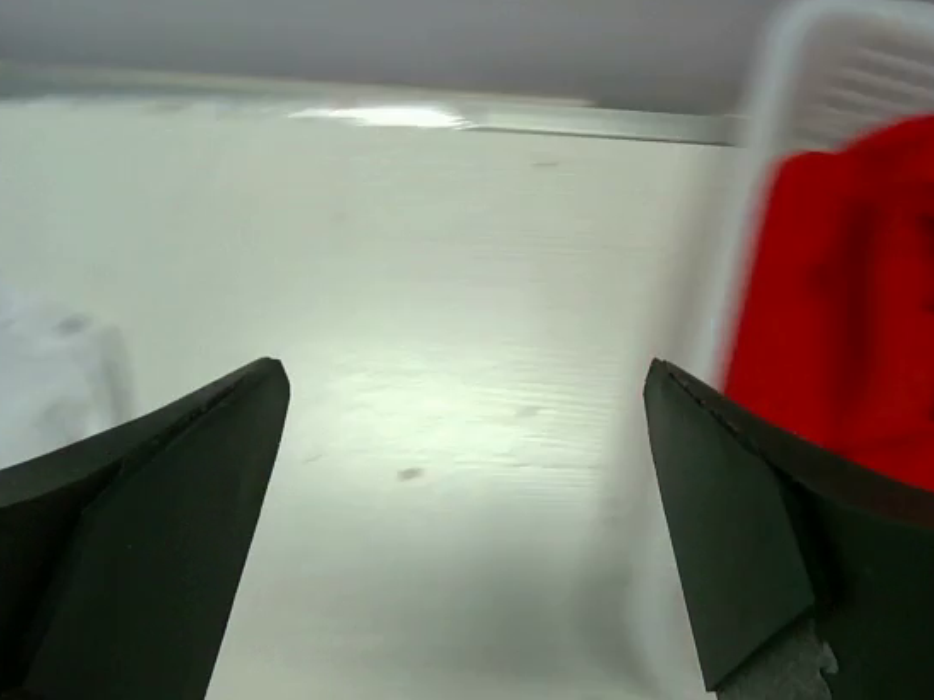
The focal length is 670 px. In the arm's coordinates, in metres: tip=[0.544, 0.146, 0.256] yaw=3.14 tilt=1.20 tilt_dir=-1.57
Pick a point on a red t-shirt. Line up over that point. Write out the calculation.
Red t-shirt: at (902, 344)
Where the gripper would land: (487, 461)
Offset right in the picture ~ 0.187 m
Offset up in the picture ~ 0.043 m
Picture right, in the arm's axes = (cos(yaw), sin(yaw)) = (cos(3.14), sin(3.14)) = (-1.000, 0.002)
Picture up, in the arm's axes = (-sin(yaw), cos(yaw)) = (-0.002, -1.000)
Move = offset right * picture right + offset up * picture up = 0.187 * (-1.000, 0.002) + 0.043 * (-0.002, -1.000) = (-0.187, -0.043) m
Target = tip + move = (0.544, 0.146) + (-0.187, -0.043) = (0.357, 0.103) m
Length of the move = sqrt((-0.187)**2 + (-0.043)**2) = 0.192 m
Lined up before moving (within 0.02 m)? 0.192 >= 0.02, so no
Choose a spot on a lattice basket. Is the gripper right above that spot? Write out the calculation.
Lattice basket: at (800, 36)
Where the gripper would land: (487, 461)
Offset right in the picture ~ 0.156 m
Offset up in the picture ~ 0.196 m
Picture right, in the arm's axes = (cos(yaw), sin(yaw)) = (cos(3.14), sin(3.14)) = (-1.000, 0.002)
Picture up, in the arm's axes = (-sin(yaw), cos(yaw)) = (-0.002, -1.000)
Move = offset right * picture right + offset up * picture up = 0.156 * (-1.000, 0.002) + 0.196 * (-0.002, -1.000) = (-0.156, -0.196) m
Target = tip + move = (0.544, 0.146) + (-0.156, -0.196) = (0.388, -0.050) m
Length of the move = sqrt((-0.156)**2 + (-0.196)**2) = 0.251 m
Lined up (within 0.02 m)? 0.251 >= 0.02, so no
